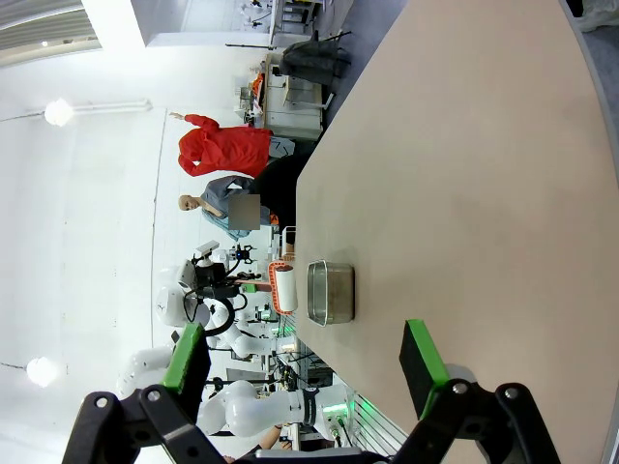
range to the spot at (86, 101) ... 400 centimetres.
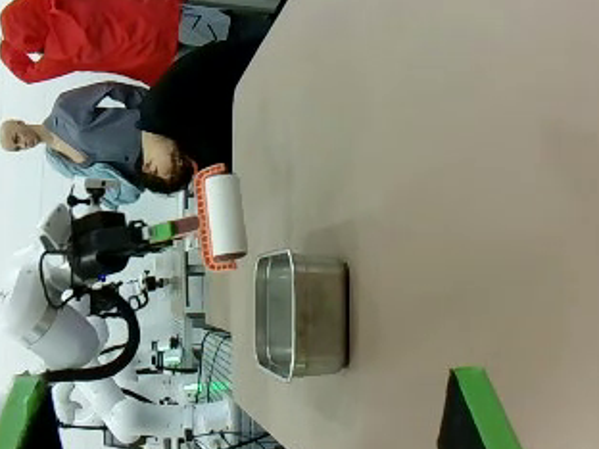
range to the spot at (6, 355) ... 449 centimetres.
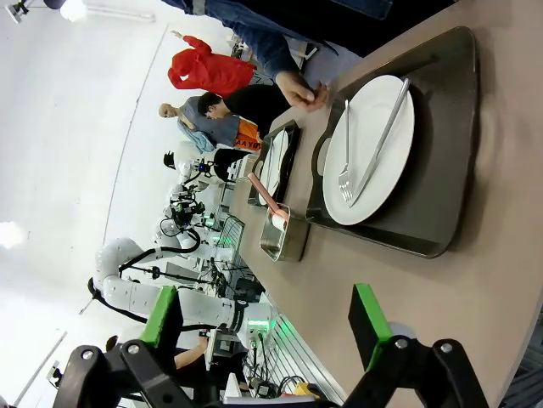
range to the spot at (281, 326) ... 104 centimetres.
